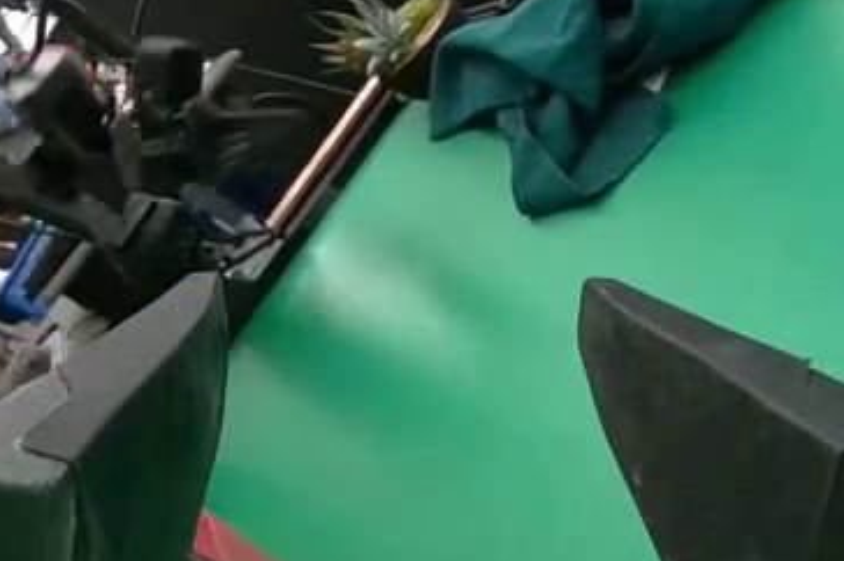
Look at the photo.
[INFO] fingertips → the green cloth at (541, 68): 371 millimeters
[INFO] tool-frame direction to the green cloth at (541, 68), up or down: down
